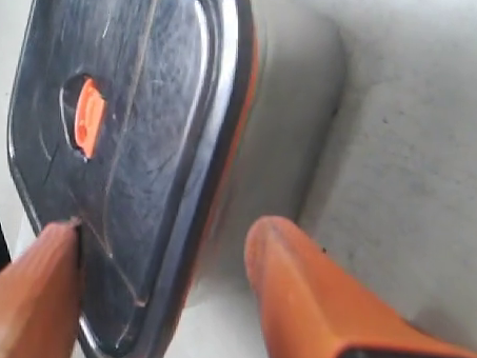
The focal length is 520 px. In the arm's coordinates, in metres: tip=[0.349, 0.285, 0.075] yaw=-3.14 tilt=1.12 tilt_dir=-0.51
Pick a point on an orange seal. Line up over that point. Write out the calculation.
Orange seal: pixel (246, 98)
Going straight down, the gripper lands at: (421, 238)
Error right in the image ≈ -0.006 m
Error up in the image ≈ 0.040 m
Image right, in the arm's axes = (cos(yaw), sin(yaw)) = (cos(-3.14), sin(-3.14)) = (-1.000, -0.002)
Image up, in the arm's axes = (-sin(yaw), cos(yaw)) = (0.002, -1.000)
Move = error right × image right + error up × image up = -0.006 × (-1.000, -0.002) + 0.040 × (0.002, -1.000) = (0.006, -0.040) m
New position = tip + move = (0.349, 0.285) + (0.006, -0.040) = (0.355, 0.245) m
Distance to move = √(0.006² + (-0.040)²) = 0.040 m
Lined up to begin with (within 0.02 m)? 0.040 ≥ 0.02, so no
